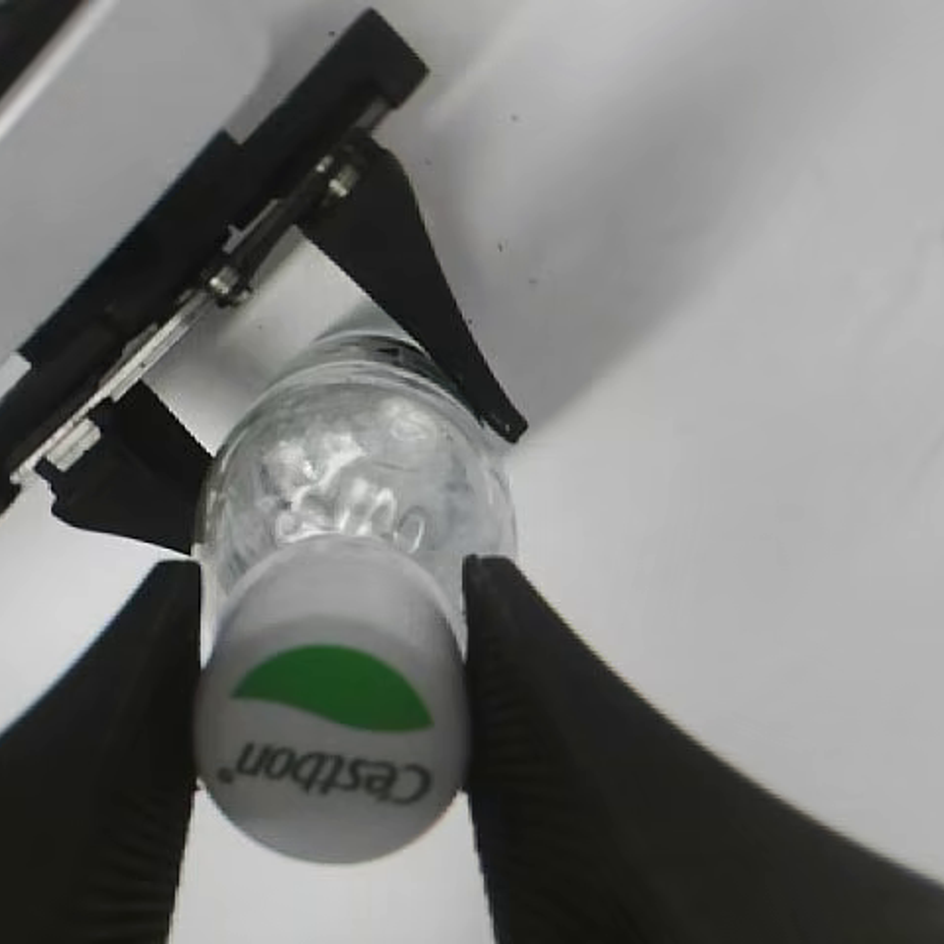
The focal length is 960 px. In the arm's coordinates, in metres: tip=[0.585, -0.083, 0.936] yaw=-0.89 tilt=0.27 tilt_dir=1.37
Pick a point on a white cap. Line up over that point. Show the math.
White cap: at (333, 732)
Going straight down, the gripper lands at: (335, 638)
Offset right in the picture: about 0.002 m
Offset up in the picture: about -0.003 m
Picture right, in the arm's axes = (cos(yaw), sin(yaw)) = (cos(-0.89), sin(-0.89)) = (0.629, -0.777)
Picture up, in the arm's axes = (-sin(yaw), cos(yaw)) = (0.777, 0.629)
Move = offset right * picture right + offset up * picture up = 0.002 * (0.629, -0.777) + (-0.003) * (0.777, 0.629) = (-0.001, -0.003) m
Goal = tip + move = (0.585, -0.083) + (-0.001, -0.003) = (0.584, -0.086) m
Distance to move = sqrt((-0.001)^2 + (-0.003)^2) = 0.003 m
Lined up to begin with (within 0.02 m)? 0.003 < 0.02, so yes
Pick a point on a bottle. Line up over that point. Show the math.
Bottle: at (354, 490)
Going straight down, the gripper lands at: (335, 638)
Offset right in the picture: about -0.003 m
Offset up in the picture: about 0.009 m
Picture right, in the arm's axes = (cos(yaw), sin(yaw)) = (cos(-0.89), sin(-0.89)) = (0.629, -0.777)
Picture up, in the arm's axes = (-sin(yaw), cos(yaw)) = (0.777, 0.629)
Move = offset right * picture right + offset up * picture up = -0.003 * (0.629, -0.777) + 0.009 * (0.777, 0.629) = (0.005, 0.008) m
Goal = tip + move = (0.585, -0.083) + (0.005, 0.008) = (0.590, -0.075) m
Distance to move = sqrt(0.005^2 + 0.008^2) = 0.009 m
Lined up to begin with (within 0.02 m)? 0.009 < 0.02, so yes
